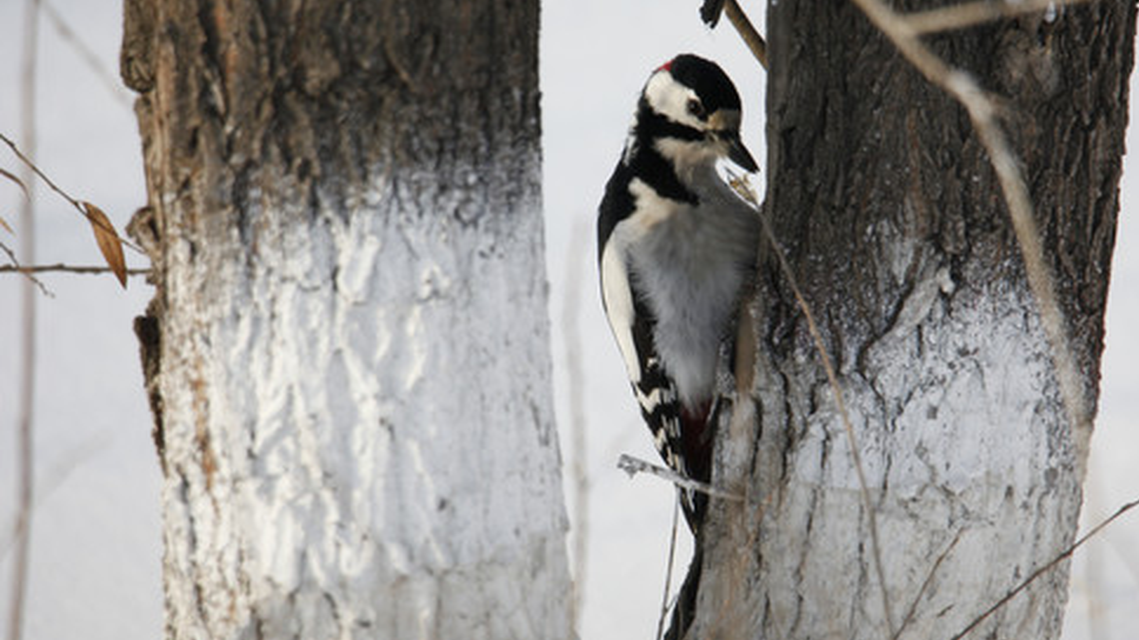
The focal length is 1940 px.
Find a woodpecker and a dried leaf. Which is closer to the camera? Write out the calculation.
Woodpecker: at (678, 257), depth: about 91.1 cm
Dried leaf: at (107, 241), depth: about 75.3 cm
Depths: 75.3 < 91.1
Answer: dried leaf
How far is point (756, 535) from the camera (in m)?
0.786
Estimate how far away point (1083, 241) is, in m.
0.764
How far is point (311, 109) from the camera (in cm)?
65.8
